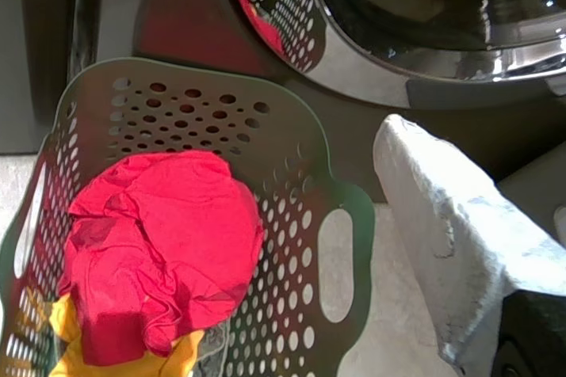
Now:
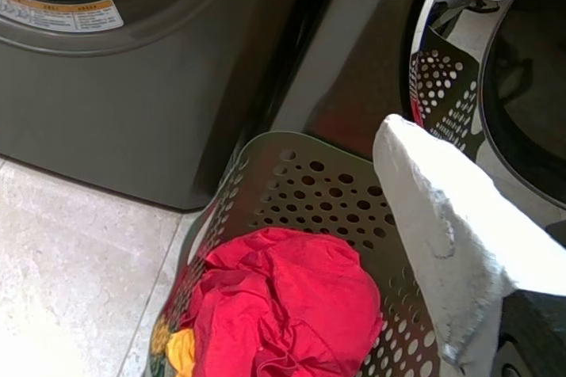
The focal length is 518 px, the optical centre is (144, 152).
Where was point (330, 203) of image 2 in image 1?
[185, 120]
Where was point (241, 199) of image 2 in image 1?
[86, 137]
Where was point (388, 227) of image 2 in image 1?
[253, 131]
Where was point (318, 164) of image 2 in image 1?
[159, 85]
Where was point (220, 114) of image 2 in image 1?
[33, 49]
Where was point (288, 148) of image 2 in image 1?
[120, 76]
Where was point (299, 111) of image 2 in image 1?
[120, 29]
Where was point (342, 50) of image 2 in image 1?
out of view
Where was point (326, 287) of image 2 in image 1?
[200, 212]
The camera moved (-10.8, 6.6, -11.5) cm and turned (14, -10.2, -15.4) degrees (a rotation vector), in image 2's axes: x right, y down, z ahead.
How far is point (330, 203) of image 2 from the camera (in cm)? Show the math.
Same point in image 1: (185, 120)
Lens distortion: small
Corrected for the turn = (185, 120) rotated by (-14, 10.2, 15.4) degrees = (271, 273)
Parallax in y = 273 - 203 = 70 px
Pixels from centre = 273 - 152 = 121 px
Depth = (focal length * move down - pixels from centre * move ahead) / parallax = (518 * 6.6 - 121 * (-11.5)) / 70 = (3418.8 - (-1391.5)) / 70 = 4810.3 / 70 = 68.7 cm
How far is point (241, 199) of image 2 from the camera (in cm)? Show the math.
Same point in image 1: (86, 137)
Lens distortion: small
Corrected for the turn = (86, 137) rotated by (-14, 10.2, 15.4) degrees = (167, 261)
Parallax in x = 167 - 241 = -74 px
Pixels from centre = 167 - 144 = 23 px
Depth = (focal length * move right - pixels from centre * move ahead) / parallax = (518 * (-10.8) - 23 * (-11.5)) / (-74) = (-5594.4 - (-264.5)) / (-74) = -5329.9 / (-74) = 72.0 cm
